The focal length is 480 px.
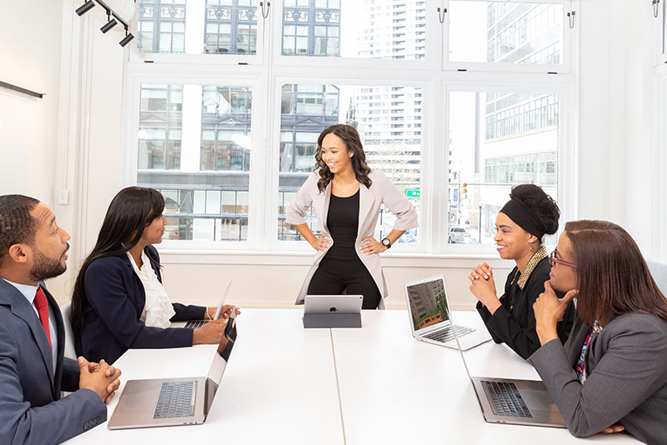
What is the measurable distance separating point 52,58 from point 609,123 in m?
4.28

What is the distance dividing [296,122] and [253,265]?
1.19m

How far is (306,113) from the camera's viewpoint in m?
3.89

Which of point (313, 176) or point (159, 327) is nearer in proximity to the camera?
point (159, 327)

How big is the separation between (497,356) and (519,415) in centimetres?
50

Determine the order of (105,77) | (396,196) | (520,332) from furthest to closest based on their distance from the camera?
(105,77), (396,196), (520,332)

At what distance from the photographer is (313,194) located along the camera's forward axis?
2900 mm

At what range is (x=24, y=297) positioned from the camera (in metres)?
1.18

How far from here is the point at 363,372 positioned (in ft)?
5.09

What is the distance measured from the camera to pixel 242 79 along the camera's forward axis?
12.6ft

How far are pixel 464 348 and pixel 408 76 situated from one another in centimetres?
264

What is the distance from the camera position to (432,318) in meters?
2.01

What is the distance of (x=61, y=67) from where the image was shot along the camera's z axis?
358cm

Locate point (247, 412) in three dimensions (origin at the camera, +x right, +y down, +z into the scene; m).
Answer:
(-0.23, 0.50, 1.26)

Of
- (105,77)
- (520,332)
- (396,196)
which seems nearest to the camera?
(520,332)

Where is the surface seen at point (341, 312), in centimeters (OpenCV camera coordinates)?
(4, 40, 214)

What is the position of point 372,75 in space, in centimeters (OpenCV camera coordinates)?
(31, -118, 386)

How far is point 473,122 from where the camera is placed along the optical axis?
3.96 m

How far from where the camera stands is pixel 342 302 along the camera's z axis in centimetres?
213

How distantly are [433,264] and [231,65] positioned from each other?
226 centimetres

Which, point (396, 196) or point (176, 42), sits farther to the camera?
point (176, 42)

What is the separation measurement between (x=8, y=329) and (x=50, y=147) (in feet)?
9.44

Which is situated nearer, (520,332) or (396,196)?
(520,332)
